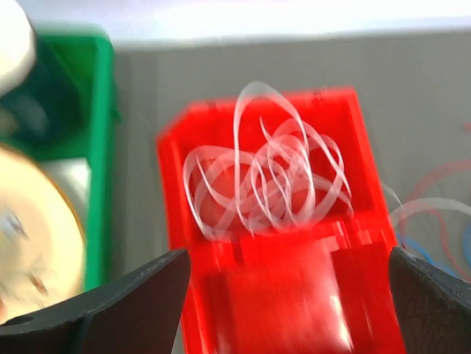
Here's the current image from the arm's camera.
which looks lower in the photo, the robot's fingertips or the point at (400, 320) The point at (400, 320)
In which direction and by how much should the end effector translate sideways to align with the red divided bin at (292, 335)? 6 mm right
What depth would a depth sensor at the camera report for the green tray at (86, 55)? 317 mm
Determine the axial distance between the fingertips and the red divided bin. 36 mm
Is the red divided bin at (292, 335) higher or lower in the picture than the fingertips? Lower
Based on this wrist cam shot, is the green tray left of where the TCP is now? Yes
